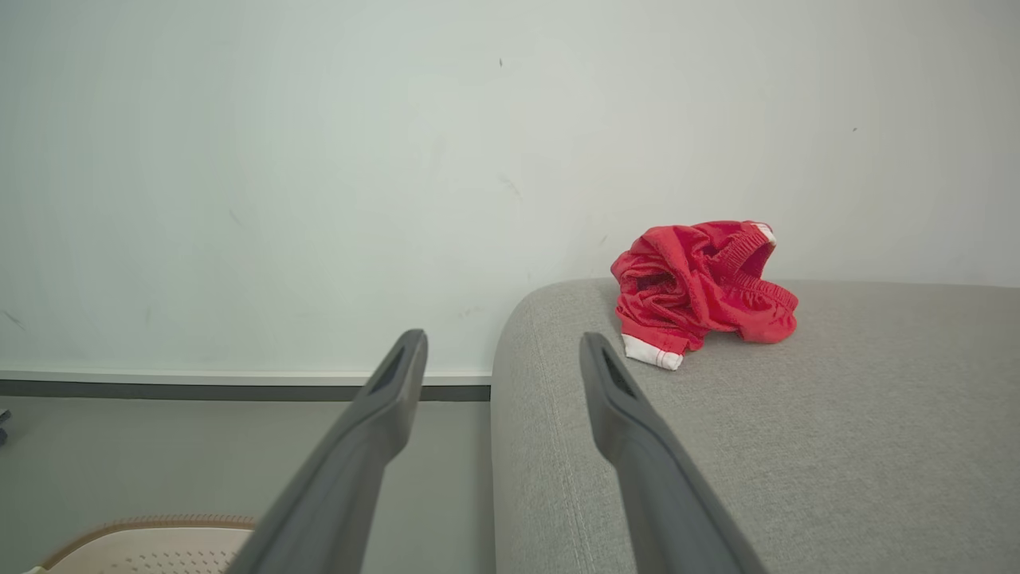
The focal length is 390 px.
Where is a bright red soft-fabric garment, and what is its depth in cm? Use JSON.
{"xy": [696, 292], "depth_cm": 33.9}
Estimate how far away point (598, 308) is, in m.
0.44
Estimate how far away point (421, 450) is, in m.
0.70
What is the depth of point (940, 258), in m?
0.70
